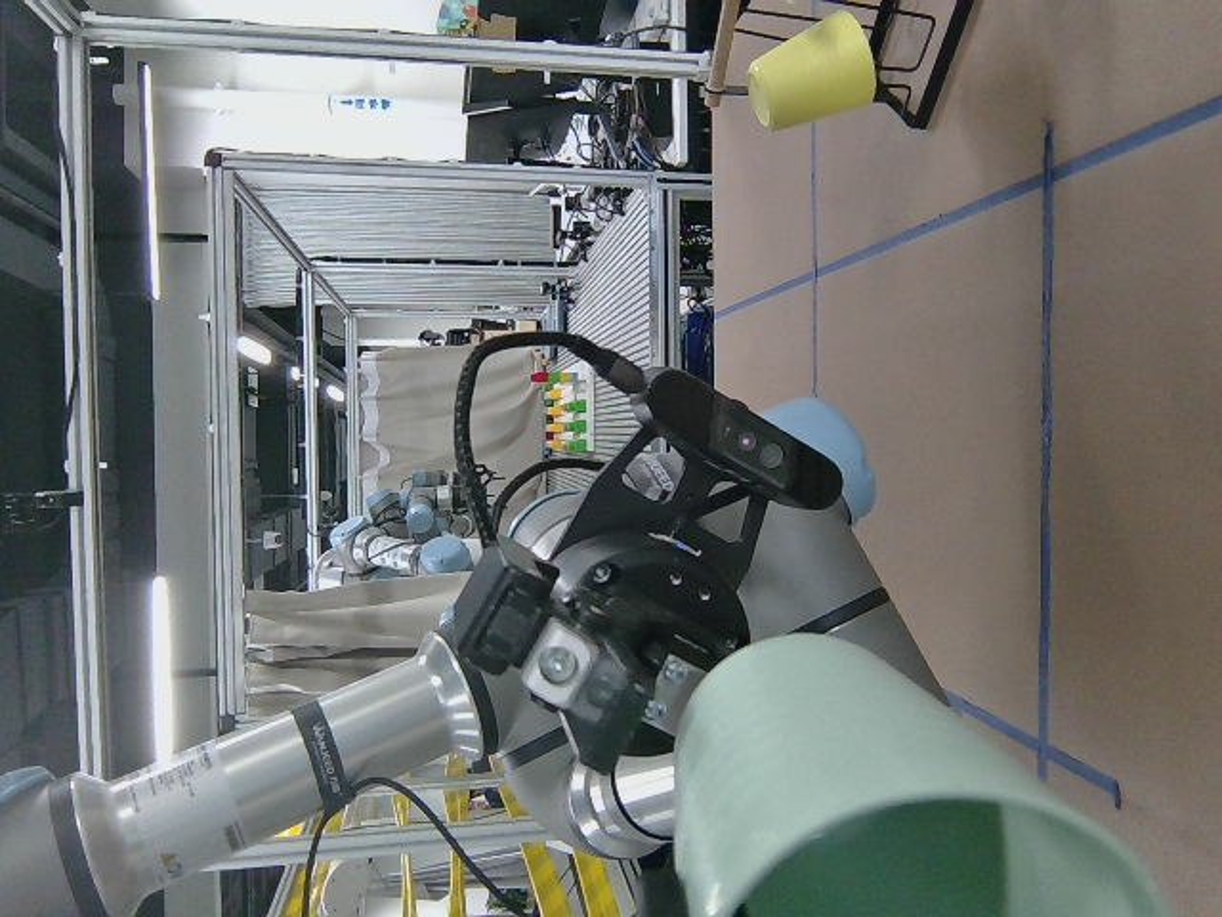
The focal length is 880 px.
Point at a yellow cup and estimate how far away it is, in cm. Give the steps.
Location: (816, 75)
Edge pixels: (750, 92), (869, 52)
Apparent span = sqrt((869 - 750)**2 + (92 - 52)**2) = 126 px
True span ~ 9.5 cm
Depth = focal length * true span / apparent span = 880 * 9.5 / 126 = 66.3 cm
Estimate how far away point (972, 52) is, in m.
0.690
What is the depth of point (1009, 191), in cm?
65.0
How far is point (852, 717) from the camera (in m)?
0.156
